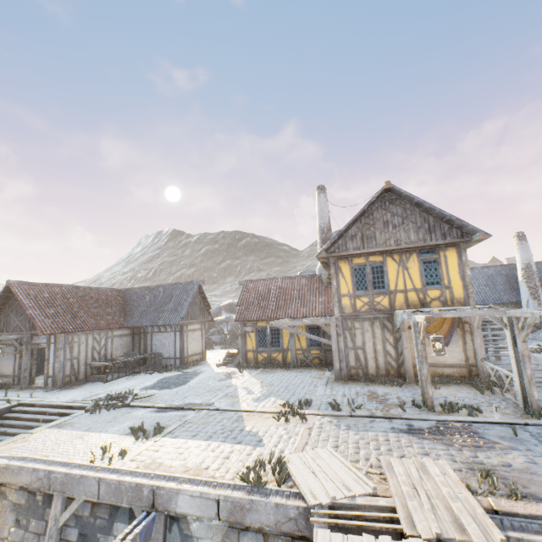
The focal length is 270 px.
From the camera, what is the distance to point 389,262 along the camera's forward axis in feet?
42.0

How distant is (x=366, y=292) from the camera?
42.4ft

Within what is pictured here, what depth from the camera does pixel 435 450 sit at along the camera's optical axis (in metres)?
6.24

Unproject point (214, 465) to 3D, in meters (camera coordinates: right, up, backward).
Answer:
(-1.29, -4.45, -6.21)

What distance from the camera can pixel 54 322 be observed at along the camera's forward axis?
595 inches

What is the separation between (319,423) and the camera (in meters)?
8.16

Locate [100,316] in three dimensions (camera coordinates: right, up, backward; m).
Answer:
(-11.38, -3.02, -18.08)

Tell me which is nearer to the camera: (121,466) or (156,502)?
(156,502)

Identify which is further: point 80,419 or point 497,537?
point 80,419

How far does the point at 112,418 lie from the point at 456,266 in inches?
595

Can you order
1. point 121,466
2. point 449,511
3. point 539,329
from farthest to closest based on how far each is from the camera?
point 539,329, point 121,466, point 449,511

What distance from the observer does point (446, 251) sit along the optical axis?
39.9ft

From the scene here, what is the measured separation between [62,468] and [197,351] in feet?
45.3

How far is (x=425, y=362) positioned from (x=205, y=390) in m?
9.17

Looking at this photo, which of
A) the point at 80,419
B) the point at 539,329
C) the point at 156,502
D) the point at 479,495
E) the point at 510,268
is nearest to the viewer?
the point at 479,495

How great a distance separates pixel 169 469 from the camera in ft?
20.2

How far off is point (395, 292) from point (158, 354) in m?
15.5

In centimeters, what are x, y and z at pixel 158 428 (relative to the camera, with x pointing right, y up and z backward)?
(-345, -482, -832)

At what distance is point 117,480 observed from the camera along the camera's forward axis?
575 centimetres

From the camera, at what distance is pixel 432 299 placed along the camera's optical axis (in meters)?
12.1

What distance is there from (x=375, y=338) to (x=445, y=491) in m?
8.36

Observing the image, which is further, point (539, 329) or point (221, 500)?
point (539, 329)

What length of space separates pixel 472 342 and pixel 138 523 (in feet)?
42.2
